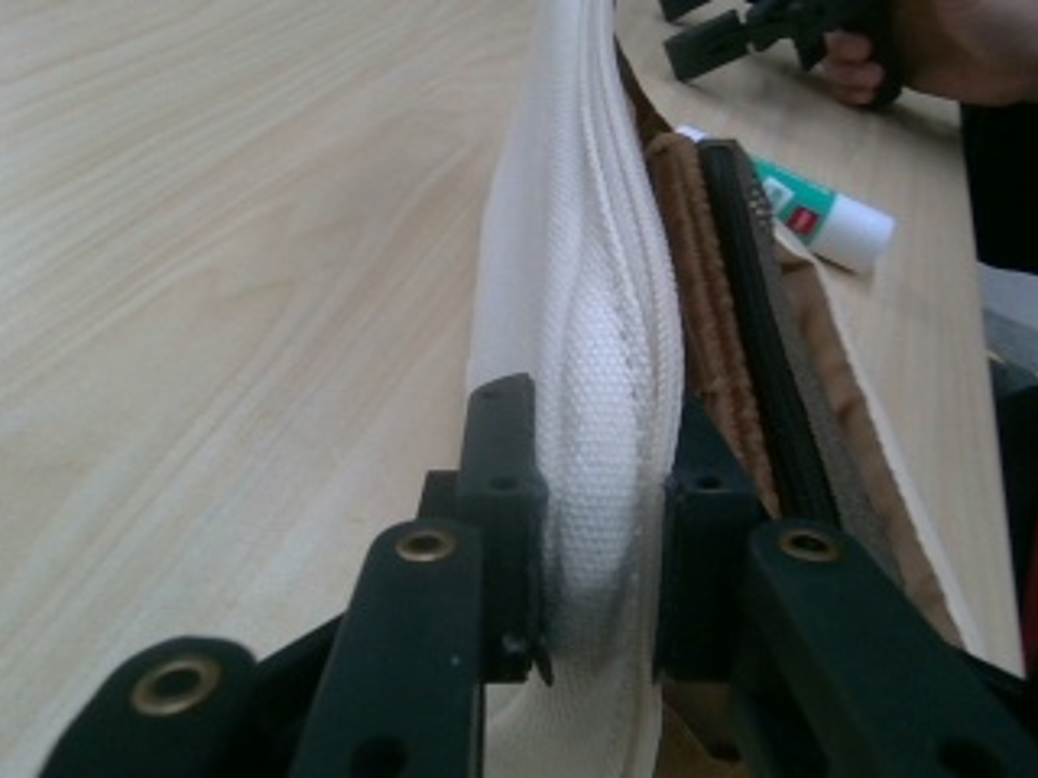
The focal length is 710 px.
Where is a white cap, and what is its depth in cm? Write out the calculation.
Position in the image: (851, 241)
Endpoints: (824, 220), (882, 249)
Size in the image = √((882 − 824)² + (249 − 220)²) = 65 px
Actual size ≈ 2.7 cm
Depth = focal length × actual size / size in the image = 710 × 2.7 / 65 = 29.5 cm
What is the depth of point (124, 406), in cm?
18.0
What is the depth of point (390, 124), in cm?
28.8
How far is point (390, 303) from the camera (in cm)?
22.6
